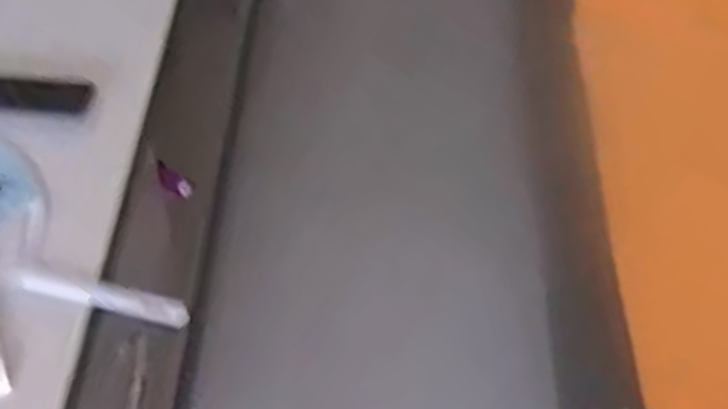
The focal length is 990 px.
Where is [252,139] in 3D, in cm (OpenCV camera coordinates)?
(-14.9, -8.6, 129.4)

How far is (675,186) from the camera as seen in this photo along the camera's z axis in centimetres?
89.0

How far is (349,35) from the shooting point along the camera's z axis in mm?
1740

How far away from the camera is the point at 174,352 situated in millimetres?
982

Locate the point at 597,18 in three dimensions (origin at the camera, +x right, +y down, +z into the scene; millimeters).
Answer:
(228, -185, 1008)

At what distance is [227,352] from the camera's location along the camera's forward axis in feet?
3.56

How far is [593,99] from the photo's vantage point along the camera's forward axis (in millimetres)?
952

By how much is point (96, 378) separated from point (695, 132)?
565mm

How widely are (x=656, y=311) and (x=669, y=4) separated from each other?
348 millimetres

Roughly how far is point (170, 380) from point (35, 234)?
1.139ft

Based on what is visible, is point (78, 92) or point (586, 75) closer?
point (78, 92)

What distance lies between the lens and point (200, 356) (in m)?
1.06

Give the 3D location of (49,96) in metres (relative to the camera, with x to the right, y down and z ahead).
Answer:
(-0.244, -0.084, 0.745)

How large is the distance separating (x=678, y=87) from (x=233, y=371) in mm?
535

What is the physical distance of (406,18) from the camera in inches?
67.95

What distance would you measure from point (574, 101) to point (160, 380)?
482 millimetres

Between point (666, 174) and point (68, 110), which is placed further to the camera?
point (666, 174)

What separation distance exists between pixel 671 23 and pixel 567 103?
0.425ft

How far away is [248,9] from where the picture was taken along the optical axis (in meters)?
1.30

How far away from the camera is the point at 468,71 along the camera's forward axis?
5.294 feet
